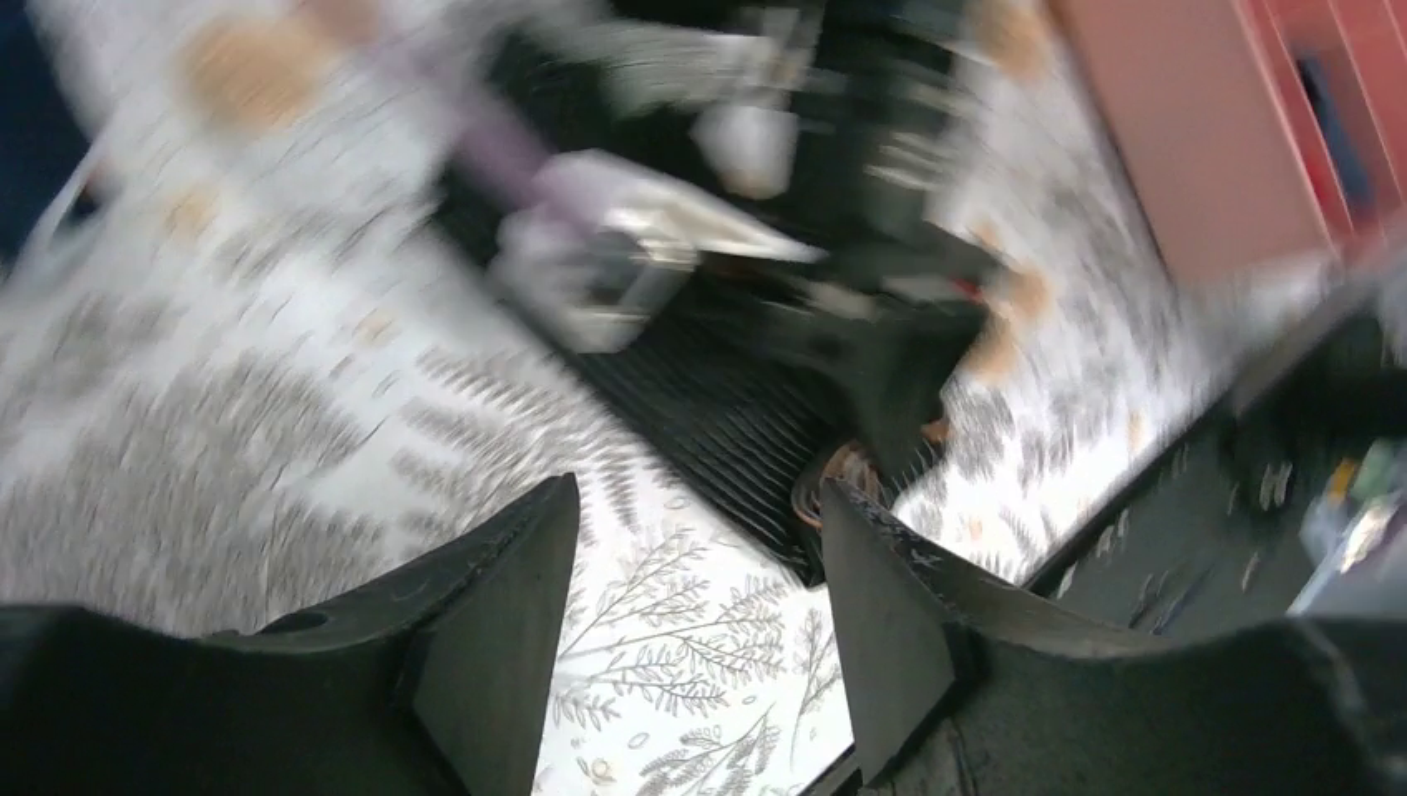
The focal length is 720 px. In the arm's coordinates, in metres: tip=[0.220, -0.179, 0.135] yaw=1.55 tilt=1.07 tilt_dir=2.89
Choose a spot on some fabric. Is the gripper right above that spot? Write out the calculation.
Fabric: at (286, 407)
Going straight down, the gripper lands at: (565, 503)
Offset right in the picture ≈ -0.095 m
Offset up in the picture ≈ 0.031 m
Picture right, in the arm's axes = (cos(yaw), sin(yaw)) = (cos(1.55), sin(1.55)) = (0.021, 1.000)
Picture up, in the arm's axes = (-sin(yaw), cos(yaw)) = (-1.000, 0.021)
Move = offset right · picture right + offset up · picture up = -0.095 · (0.021, 1.000) + 0.031 · (-1.000, 0.021) = (-0.033, -0.094) m
Goal = tip + move = (0.220, -0.179) + (-0.033, -0.094) = (0.187, -0.273) m
Distance to move = √((-0.033)² + (-0.094)²) = 0.100 m
Lined up (within 0.02 m)? 0.100 ≥ 0.02, so no
